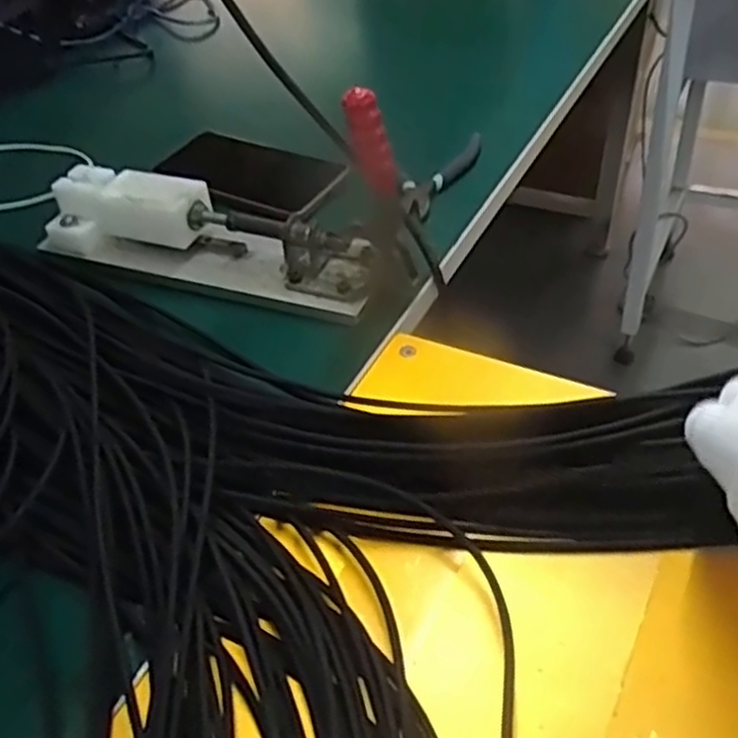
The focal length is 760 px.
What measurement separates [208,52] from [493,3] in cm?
73.2

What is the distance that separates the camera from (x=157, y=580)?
33.8 centimetres

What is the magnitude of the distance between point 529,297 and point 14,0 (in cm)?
114.2

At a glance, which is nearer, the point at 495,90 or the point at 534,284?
the point at 495,90

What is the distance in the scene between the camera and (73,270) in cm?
59.8

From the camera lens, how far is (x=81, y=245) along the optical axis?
55.6 centimetres

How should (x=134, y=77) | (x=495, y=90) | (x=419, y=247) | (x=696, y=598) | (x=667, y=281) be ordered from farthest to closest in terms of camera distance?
(x=667, y=281), (x=495, y=90), (x=134, y=77), (x=419, y=247), (x=696, y=598)

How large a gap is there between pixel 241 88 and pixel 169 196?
1.774 ft

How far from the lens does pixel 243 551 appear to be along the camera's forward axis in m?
0.357

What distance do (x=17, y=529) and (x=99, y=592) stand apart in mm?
51

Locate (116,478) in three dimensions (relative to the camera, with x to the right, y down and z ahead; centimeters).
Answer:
(-12.5, 5.4, 37.9)

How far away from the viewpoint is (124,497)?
37.2 cm

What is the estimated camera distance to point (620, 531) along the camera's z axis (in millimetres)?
357

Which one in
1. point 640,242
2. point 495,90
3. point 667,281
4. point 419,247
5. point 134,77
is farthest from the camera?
point 667,281

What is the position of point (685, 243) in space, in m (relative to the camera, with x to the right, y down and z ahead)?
(0.680, -0.269, 1.643)

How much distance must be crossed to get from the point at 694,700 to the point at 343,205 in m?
0.425

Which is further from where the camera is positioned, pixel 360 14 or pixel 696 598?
pixel 360 14

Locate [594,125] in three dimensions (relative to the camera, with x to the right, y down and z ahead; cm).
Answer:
(45.4, -49.2, 154.1)

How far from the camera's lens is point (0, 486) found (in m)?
0.384

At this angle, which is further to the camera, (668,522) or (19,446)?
(19,446)

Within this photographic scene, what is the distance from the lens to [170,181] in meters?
0.525

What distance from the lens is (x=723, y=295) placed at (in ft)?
5.472

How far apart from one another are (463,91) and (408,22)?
7.01 inches
